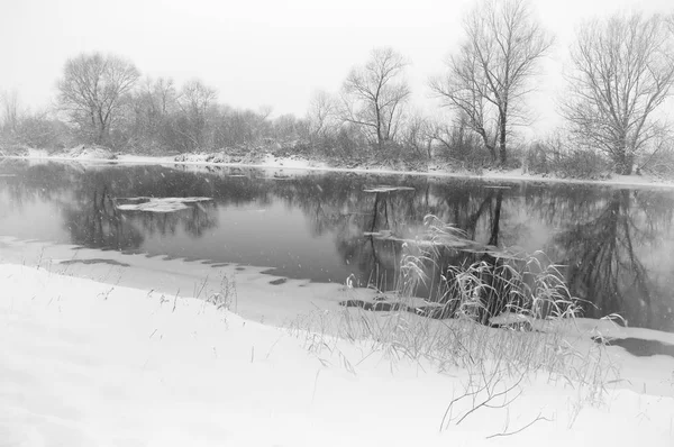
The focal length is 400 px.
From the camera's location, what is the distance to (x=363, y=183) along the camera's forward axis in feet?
82.9

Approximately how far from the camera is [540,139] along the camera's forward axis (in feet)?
105

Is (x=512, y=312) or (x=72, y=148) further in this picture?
(x=72, y=148)

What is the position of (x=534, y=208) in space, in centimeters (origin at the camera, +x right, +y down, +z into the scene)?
(805, -62, 1642)

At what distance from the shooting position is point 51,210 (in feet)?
43.8

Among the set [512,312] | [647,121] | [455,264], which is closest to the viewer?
[512,312]

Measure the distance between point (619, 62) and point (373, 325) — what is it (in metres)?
33.6

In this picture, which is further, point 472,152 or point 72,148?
point 72,148

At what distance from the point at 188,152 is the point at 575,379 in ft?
161

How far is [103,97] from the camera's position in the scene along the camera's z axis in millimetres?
54375

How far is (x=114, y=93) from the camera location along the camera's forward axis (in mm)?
54594

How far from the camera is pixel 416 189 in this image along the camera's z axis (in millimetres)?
22125

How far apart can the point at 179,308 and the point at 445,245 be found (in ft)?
23.1

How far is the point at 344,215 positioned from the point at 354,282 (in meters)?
6.98

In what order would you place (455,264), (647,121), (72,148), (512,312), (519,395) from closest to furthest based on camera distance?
(519,395) → (512,312) → (455,264) → (647,121) → (72,148)

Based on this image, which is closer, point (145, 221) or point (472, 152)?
point (145, 221)

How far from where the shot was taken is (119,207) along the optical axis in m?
14.4

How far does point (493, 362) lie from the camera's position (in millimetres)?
4277

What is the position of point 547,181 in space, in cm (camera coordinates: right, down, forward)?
(1522, -304, 2908)

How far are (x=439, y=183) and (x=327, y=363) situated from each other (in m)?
23.3

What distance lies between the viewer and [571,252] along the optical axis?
9977 mm

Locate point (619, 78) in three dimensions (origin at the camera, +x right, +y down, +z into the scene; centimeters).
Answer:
(2051, -1056, 2920)

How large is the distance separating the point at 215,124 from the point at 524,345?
49625 mm
